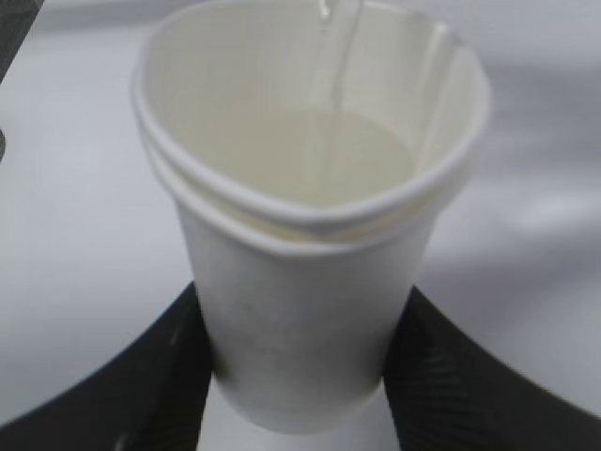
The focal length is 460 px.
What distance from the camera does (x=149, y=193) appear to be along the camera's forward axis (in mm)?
257

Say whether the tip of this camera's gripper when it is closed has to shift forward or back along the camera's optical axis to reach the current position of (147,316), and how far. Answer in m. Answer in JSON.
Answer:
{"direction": "forward", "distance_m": 0.081}

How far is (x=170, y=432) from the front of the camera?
0.261 ft

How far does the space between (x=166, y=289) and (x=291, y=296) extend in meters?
0.14

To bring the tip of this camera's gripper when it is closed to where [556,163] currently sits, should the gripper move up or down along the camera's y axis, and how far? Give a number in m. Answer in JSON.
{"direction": "up", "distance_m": 0.050}

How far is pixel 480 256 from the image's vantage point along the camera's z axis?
0.709 feet

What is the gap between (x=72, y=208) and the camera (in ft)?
0.83

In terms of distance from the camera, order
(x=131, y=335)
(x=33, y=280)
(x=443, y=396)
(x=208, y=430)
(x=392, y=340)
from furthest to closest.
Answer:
(x=33, y=280) > (x=131, y=335) > (x=208, y=430) > (x=392, y=340) > (x=443, y=396)

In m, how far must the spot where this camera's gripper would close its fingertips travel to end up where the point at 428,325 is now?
0.04

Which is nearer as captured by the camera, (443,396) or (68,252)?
(443,396)

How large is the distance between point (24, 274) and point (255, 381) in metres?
0.17

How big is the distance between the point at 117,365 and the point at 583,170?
258mm

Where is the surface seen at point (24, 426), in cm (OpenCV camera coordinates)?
(-3.7, 2.9, 6.2)

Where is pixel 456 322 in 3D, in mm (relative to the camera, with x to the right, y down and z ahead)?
(64, 48, 193)

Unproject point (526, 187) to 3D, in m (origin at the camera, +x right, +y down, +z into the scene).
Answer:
(0.119, -0.011, 0.246)

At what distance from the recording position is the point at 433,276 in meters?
0.21

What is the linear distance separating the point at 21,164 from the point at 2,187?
0.02 metres

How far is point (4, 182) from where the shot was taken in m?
0.27

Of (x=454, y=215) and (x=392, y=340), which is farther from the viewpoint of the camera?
(x=454, y=215)

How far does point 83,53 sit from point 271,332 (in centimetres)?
36.7

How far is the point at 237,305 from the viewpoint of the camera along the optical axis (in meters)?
0.09

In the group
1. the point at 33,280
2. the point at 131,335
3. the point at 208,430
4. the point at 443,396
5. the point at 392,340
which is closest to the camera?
the point at 443,396

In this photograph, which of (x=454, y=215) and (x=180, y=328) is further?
(x=454, y=215)

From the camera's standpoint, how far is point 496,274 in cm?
20.9

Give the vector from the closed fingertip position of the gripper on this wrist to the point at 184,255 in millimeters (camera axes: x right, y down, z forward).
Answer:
(-56, -3, 104)

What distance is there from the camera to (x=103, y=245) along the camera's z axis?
0.761 ft
